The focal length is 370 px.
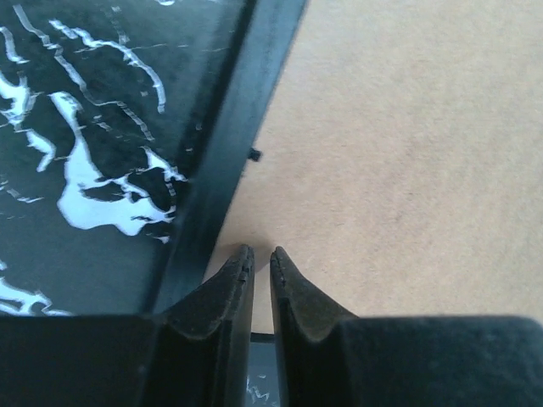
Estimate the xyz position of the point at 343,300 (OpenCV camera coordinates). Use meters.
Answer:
(0.037, 0.050, 0.188)

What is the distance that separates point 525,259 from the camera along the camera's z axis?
222mm

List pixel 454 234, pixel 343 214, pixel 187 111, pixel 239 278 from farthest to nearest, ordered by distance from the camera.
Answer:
1. pixel 454 234
2. pixel 343 214
3. pixel 187 111
4. pixel 239 278

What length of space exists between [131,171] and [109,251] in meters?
0.034

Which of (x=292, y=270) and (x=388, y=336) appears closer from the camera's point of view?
(x=388, y=336)

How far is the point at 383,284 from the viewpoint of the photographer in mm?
193

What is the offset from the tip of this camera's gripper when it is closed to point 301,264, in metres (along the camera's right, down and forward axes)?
(0.018, 0.009, 0.022)

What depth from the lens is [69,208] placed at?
0.130 metres

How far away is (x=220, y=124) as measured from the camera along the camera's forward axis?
0.439 ft

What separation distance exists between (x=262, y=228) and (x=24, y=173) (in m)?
0.090

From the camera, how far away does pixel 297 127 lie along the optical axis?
0.469ft

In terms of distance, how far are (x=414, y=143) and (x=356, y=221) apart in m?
0.043

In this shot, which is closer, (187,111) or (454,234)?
(187,111)

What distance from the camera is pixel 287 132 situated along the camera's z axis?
0.468ft

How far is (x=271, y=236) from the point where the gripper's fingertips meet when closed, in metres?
0.012

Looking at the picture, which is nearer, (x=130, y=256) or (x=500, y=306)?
(x=130, y=256)

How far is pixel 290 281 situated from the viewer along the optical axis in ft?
0.329

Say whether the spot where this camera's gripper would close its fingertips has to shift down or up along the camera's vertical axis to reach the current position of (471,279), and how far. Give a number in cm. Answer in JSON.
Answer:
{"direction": "down", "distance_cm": 2.5}

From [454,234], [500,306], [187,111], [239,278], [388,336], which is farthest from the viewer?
[500,306]

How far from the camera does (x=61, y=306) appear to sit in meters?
0.145

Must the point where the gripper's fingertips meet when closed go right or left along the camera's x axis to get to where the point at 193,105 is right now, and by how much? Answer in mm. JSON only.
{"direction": "left", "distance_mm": 23}

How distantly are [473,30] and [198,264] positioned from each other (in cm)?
14.9

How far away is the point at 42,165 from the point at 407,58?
140 millimetres

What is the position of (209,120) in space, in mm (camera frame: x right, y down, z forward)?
(-23, -30, 134)

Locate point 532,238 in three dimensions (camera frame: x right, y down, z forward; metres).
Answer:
(0.154, 0.021, 0.216)

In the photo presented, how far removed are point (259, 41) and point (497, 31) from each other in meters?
0.103

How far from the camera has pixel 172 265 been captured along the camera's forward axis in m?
0.152
